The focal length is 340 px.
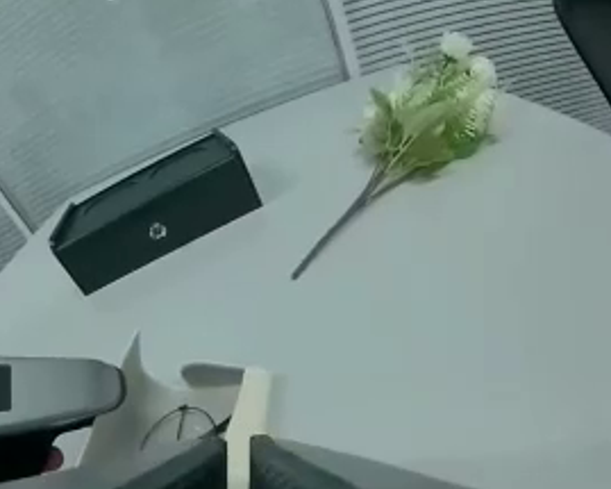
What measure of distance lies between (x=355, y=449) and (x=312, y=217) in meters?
0.23

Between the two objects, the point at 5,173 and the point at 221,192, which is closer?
the point at 221,192

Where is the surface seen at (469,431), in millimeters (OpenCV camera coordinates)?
(81, 87, 149)

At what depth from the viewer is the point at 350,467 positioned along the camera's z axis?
8.2 centimetres

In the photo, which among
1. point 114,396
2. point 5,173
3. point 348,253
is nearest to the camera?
point 114,396

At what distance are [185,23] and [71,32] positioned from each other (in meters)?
0.30

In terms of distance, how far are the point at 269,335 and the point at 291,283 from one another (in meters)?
0.05

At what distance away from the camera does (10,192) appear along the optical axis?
85.8 cm

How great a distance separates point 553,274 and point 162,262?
36.3 centimetres

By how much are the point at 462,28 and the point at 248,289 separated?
96.9cm

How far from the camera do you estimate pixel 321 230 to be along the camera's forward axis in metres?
0.33

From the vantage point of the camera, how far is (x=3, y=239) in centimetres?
92.8

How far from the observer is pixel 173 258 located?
1.211ft

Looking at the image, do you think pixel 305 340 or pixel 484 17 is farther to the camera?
pixel 484 17

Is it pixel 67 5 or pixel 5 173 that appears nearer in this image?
pixel 67 5

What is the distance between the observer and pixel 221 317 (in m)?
0.27

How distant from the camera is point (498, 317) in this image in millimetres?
197

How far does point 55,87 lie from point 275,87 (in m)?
0.61

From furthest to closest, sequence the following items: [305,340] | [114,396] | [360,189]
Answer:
[360,189], [305,340], [114,396]

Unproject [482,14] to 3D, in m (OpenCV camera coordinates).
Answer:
(0.504, -0.623, 0.835)

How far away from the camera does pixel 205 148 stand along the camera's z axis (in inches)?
17.35

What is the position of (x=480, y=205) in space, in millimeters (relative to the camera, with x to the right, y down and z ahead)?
(150, -34, 289)

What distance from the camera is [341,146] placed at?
485 millimetres
